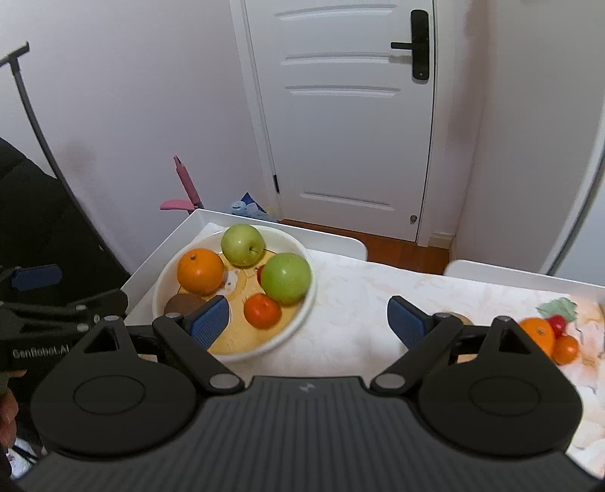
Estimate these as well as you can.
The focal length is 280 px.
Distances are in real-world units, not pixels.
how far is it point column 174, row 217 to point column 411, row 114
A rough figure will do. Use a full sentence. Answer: distance from point column 174, row 217 to point column 411, row 114 is roughly 101 centimetres
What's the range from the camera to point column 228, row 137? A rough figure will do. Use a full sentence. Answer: From the lens, point column 228, row 137 is about 117 centimetres away.
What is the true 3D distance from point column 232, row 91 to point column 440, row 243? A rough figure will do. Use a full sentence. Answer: The vector from point column 232, row 91 to point column 440, row 243 has a length of 125 centimetres.
